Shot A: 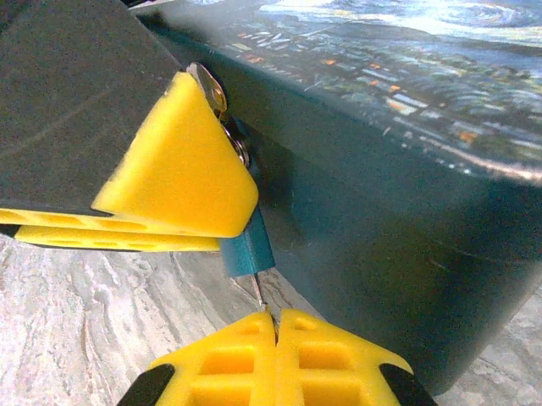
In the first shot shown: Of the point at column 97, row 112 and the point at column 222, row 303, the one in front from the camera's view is the point at column 97, row 112.
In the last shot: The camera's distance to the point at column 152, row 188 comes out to six centimetres.
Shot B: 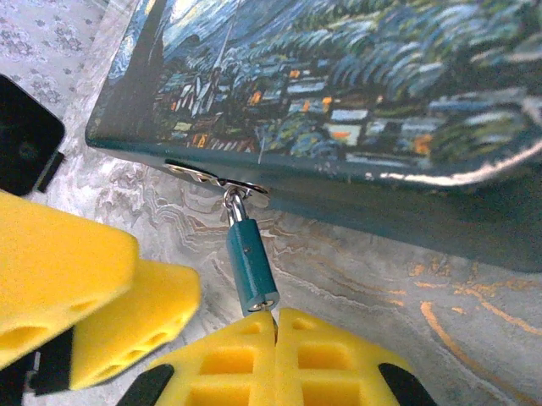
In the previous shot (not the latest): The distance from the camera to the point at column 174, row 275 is seventeen centimetres.
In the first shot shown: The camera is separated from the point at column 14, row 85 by five centimetres.
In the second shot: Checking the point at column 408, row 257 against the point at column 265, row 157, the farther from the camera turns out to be the point at column 408, row 257.
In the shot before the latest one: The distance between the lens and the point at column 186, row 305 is sixteen centimetres.
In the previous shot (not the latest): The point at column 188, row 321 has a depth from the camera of fifteen centimetres.
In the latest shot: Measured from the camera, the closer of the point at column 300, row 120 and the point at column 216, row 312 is the point at column 300, row 120.
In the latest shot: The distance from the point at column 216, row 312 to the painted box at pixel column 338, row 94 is thirteen centimetres.
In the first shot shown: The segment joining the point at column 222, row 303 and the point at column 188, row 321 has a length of two centimetres.
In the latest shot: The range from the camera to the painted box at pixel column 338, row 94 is six centimetres.
